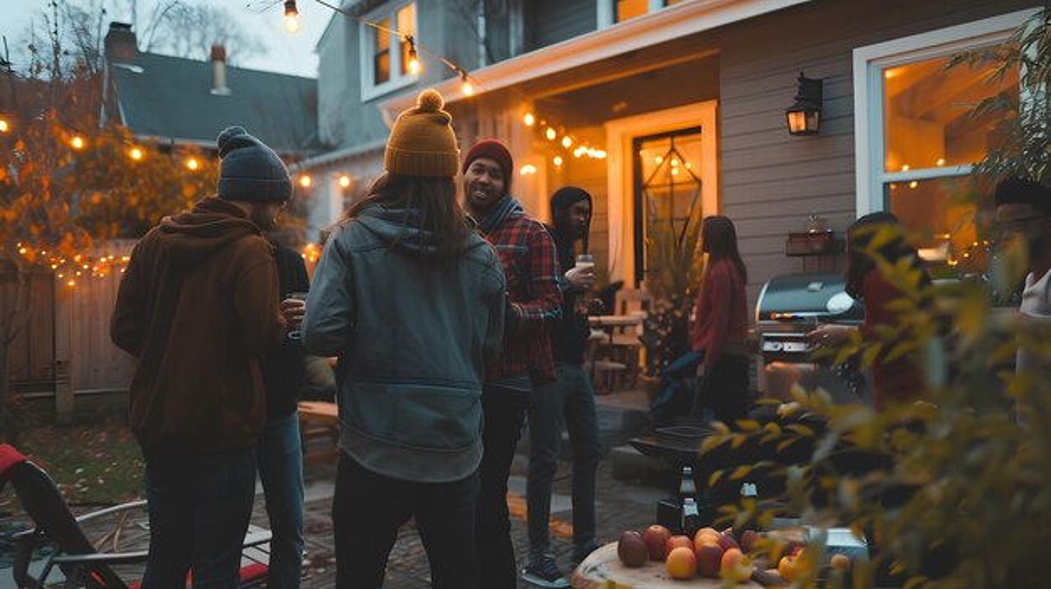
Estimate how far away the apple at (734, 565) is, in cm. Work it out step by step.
Opposite edges: (736, 548), (736, 581)
True size ~ 9.8 cm
Size in the image = 581 - 548 = 33 px
Focal length ~ 870 px
Distance from the camera = focal length * true size / size in the image = 870 * 9.8 / 33 = 258.4 cm
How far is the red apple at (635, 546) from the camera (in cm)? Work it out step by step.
Opposite edges: (633, 530), (633, 567)
True size ~ 11.7 cm
Size in the image = 567 - 530 = 37 px
Distance from the camera = focal length * true size / size in the image = 870 * 11.7 / 37 = 275.1 cm
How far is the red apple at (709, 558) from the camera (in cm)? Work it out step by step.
Opposite edges: (709, 544), (709, 577)
True size ~ 9.8 cm
Size in the image = 577 - 544 = 33 px
Distance from the camera = focal length * true size / size in the image = 870 * 9.8 / 33 = 258.4 cm
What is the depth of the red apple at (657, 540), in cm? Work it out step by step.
Opposite edges: (657, 524), (657, 560)
True size ~ 11.6 cm
Size in the image = 560 - 524 = 36 px
Distance from the camera = focal length * true size / size in the image = 870 * 11.6 / 36 = 280.3 cm
